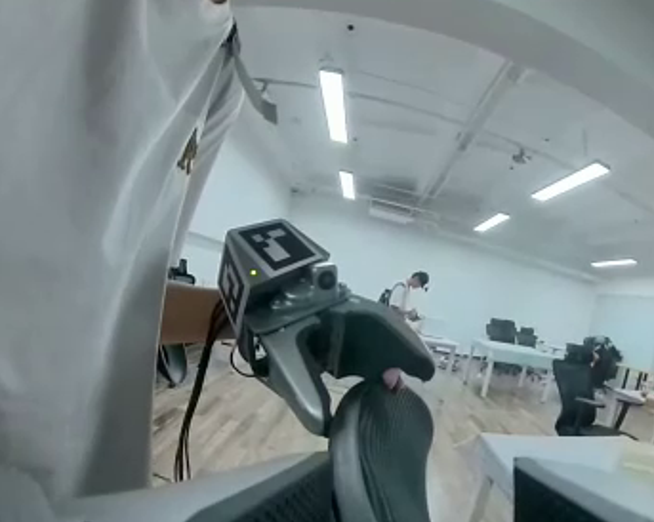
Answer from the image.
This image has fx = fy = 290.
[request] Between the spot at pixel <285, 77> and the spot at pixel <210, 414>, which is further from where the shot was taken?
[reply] The spot at pixel <285, 77>
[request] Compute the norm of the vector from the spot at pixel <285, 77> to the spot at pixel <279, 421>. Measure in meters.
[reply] Around 3.29m
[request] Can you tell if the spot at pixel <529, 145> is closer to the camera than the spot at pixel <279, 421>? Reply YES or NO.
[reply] NO
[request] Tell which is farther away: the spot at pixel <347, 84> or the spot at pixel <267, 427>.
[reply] The spot at pixel <347, 84>
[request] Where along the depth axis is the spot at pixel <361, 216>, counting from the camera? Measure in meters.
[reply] Around 5.52m
